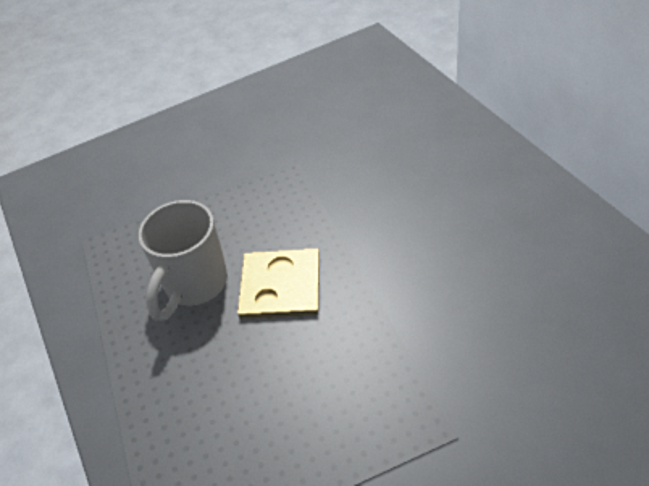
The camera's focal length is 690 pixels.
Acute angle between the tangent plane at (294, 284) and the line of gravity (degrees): 89 deg
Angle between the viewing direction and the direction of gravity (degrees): 41 deg
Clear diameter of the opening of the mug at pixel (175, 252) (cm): 7 cm
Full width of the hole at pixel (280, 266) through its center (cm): 3 cm
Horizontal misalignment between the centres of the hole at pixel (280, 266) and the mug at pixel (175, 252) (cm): 9 cm
